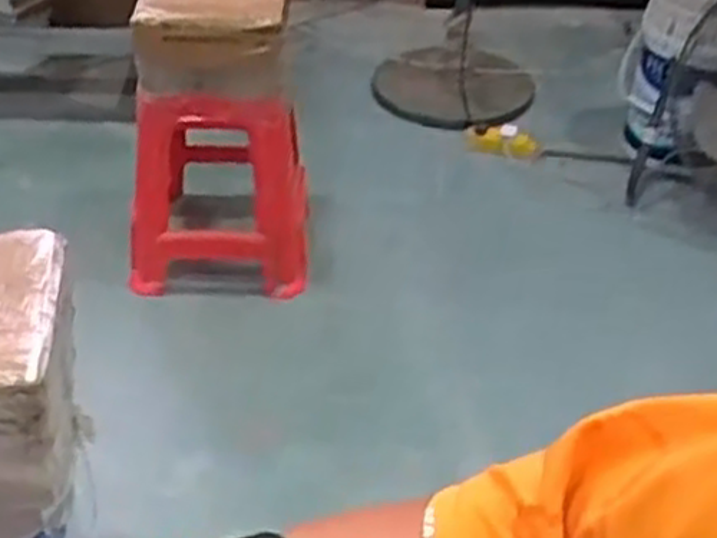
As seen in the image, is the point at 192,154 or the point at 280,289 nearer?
the point at 280,289

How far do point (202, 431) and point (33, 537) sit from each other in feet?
2.35

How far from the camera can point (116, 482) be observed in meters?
1.89

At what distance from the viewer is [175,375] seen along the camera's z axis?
207.3 cm

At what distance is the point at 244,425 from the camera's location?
6.888 ft

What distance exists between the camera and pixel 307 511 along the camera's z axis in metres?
2.07

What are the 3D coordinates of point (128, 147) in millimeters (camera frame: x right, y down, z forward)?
(-635, -339, 2776)

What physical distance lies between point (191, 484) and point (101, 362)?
1.002ft

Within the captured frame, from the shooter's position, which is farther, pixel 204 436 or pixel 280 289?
pixel 280 289

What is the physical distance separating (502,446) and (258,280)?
0.67m

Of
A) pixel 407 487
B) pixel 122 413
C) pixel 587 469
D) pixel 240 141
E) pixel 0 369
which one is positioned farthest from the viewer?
pixel 240 141

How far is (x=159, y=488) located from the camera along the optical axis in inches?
76.82

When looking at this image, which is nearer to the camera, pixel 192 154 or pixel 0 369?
pixel 0 369

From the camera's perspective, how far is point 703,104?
2637 mm

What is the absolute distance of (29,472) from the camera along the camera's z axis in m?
1.21

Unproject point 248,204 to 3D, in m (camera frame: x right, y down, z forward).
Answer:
(-0.308, -0.181, 2.843)

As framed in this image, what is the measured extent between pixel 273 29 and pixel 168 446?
2.791 ft

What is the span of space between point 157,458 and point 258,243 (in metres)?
0.61

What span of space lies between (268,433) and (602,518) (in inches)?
70.84

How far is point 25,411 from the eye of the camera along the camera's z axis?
1.10m

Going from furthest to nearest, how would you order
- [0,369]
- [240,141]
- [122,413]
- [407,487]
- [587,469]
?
[240,141] → [407,487] → [122,413] → [0,369] → [587,469]

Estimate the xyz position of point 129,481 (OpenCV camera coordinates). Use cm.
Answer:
(-44.1, 41.0, 190.7)

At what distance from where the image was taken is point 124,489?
1890 mm
